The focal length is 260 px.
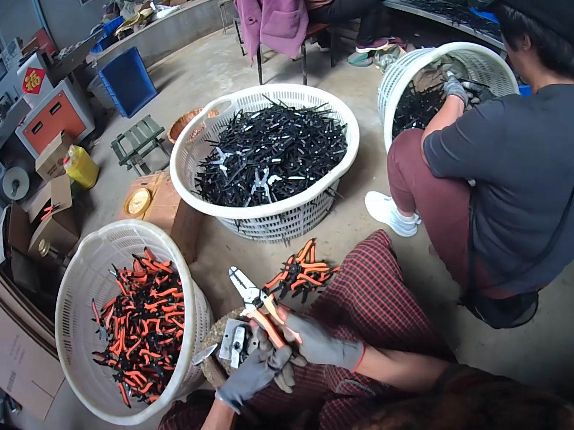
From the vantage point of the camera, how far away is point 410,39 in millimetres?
1963

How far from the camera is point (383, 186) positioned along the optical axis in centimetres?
101.9

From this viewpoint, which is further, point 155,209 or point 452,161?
point 155,209

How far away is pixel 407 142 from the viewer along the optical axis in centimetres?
57.6

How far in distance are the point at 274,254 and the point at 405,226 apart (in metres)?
0.499

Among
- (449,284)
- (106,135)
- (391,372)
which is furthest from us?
(106,135)

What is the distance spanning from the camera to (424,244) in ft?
2.944

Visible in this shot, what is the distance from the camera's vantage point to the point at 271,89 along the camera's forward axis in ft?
3.492

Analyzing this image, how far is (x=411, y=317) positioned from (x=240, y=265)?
68.8cm

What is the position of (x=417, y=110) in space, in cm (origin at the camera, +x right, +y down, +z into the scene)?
(56.6, -47.4, 99.9)

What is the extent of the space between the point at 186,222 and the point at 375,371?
0.873 metres

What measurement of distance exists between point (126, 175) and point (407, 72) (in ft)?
5.232

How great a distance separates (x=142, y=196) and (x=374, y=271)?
932mm

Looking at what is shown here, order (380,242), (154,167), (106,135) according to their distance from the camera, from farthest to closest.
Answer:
(106,135) > (154,167) > (380,242)

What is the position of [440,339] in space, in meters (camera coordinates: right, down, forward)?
(0.301, 0.253, 0.419)

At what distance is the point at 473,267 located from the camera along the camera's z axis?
50.3cm

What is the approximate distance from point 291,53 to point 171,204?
3.530 feet

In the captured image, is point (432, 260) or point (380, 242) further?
point (432, 260)

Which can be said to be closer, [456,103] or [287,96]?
[456,103]

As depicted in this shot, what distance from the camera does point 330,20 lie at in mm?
1272

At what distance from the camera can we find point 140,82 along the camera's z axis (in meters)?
1.778

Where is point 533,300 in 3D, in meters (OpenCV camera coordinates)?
(0.677, 0.242, 0.463)

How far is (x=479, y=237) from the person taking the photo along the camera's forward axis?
46.1 cm
